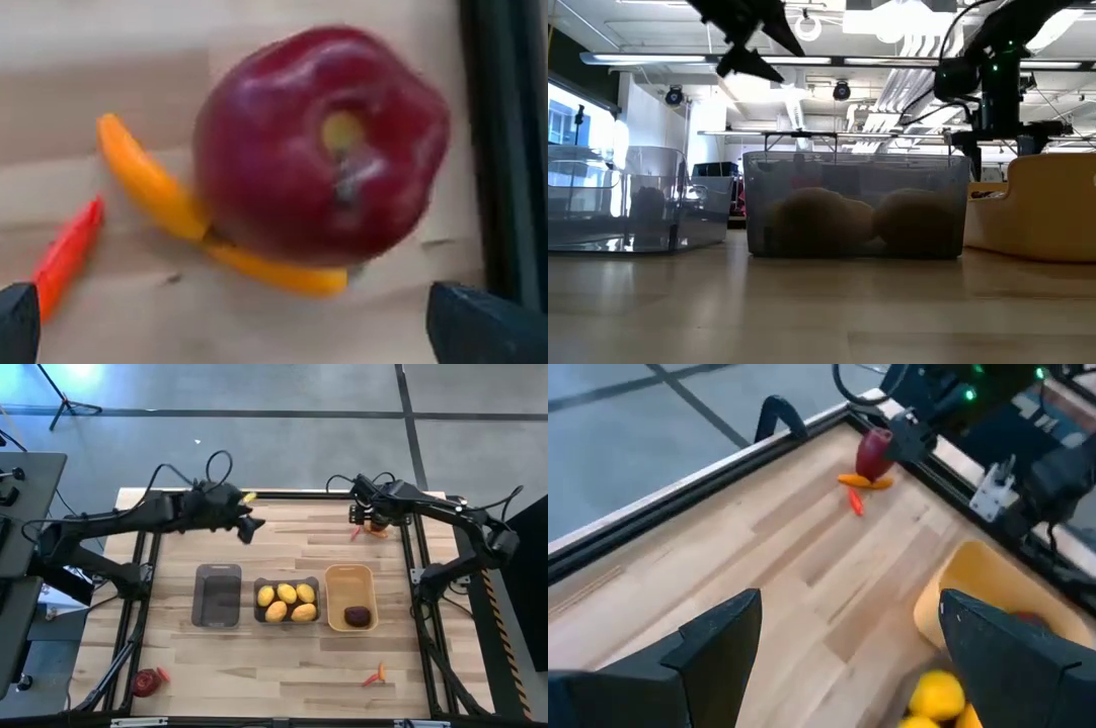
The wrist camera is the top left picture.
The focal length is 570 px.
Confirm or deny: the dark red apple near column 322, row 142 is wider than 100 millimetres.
no
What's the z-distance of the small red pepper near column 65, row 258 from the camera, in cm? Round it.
20 centimetres
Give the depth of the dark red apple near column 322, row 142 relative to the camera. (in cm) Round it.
14 centimetres
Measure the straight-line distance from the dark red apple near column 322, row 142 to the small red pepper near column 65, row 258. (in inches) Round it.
4 inches
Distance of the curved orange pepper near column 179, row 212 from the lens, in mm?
199 millimetres
